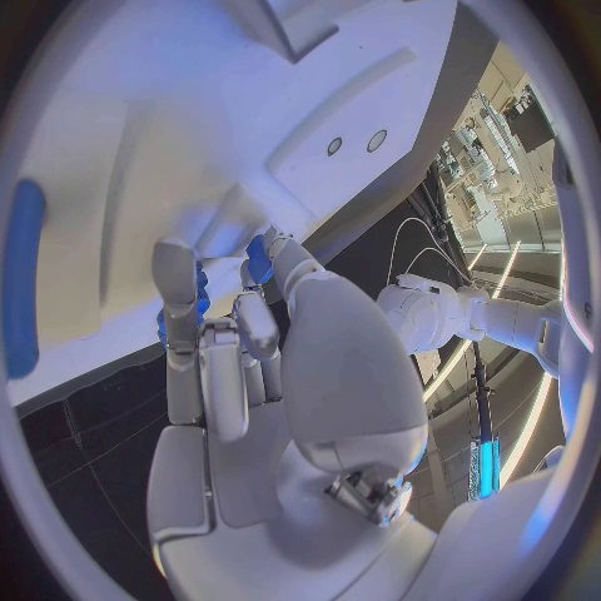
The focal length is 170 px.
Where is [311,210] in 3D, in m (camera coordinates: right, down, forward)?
(0.017, -0.073, 0.163)

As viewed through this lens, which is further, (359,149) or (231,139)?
(359,149)

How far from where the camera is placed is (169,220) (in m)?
0.074

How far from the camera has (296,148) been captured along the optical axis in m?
0.083

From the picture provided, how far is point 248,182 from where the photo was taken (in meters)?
0.091

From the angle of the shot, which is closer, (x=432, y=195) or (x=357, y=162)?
(x=357, y=162)

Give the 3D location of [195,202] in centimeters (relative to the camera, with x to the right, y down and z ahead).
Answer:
(-5.4, -4.3, 7.8)

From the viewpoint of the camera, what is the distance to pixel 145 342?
0.163 metres

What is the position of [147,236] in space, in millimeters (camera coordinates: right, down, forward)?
(-80, -28, 68)

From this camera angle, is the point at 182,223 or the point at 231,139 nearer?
the point at 231,139

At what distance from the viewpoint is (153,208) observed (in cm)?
6.0

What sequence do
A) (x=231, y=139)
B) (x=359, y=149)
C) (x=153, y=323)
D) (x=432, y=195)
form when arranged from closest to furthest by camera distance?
(x=231, y=139) < (x=359, y=149) < (x=153, y=323) < (x=432, y=195)

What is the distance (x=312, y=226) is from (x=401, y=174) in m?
0.210

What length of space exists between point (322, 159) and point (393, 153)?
0.122 metres

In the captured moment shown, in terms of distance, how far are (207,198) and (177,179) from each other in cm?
2.3

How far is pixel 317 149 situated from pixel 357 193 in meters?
0.136

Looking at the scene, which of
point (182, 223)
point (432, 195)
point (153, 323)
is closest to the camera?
point (182, 223)

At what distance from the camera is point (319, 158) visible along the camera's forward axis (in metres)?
0.100

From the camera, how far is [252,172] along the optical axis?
0.087m

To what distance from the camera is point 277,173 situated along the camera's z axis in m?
0.093

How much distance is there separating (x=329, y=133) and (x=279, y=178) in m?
0.039

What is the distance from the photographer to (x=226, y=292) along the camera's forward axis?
223mm

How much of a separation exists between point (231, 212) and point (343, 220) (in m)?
0.241
